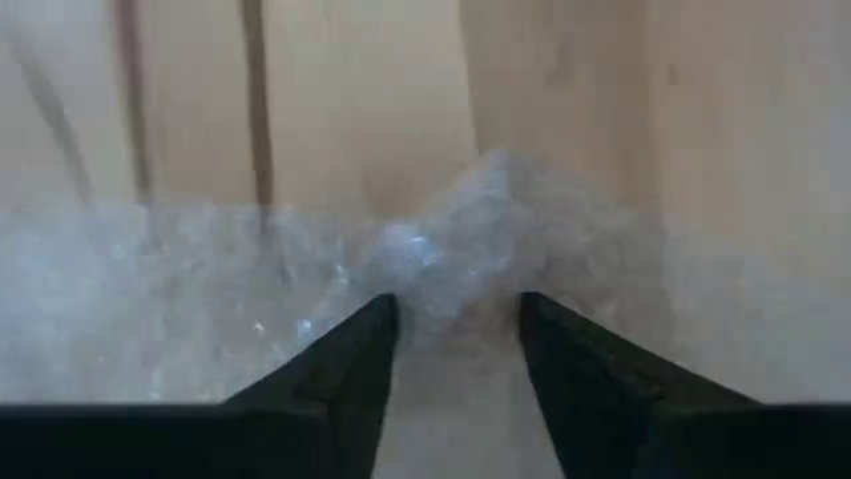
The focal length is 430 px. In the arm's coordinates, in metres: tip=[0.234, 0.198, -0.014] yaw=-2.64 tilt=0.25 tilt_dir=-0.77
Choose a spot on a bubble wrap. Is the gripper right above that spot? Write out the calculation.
Bubble wrap: at (439, 253)
Going straight down, the gripper lands at: (466, 314)
Error right in the image ≈ -0.007 m
Error up in the image ≈ 0.017 m
Image right, in the arm's axes = (cos(yaw), sin(yaw)) = (cos(-2.64), sin(-2.64)) = (-0.877, -0.481)
Image up, in the arm's axes = (-sin(yaw), cos(yaw)) = (0.481, -0.877)
Move = error right · image right + error up · image up = -0.007 · (-0.877, -0.481) + 0.017 · (0.481, -0.877) = (0.014, -0.012) m
New position = tip + move = (0.234, 0.198) + (0.014, -0.012) = (0.248, 0.186) m
Length of the move = √(0.014² + (-0.012)²) = 0.018 m
Lined up (within 0.02 m)? 0.018 < 0.02, so yes
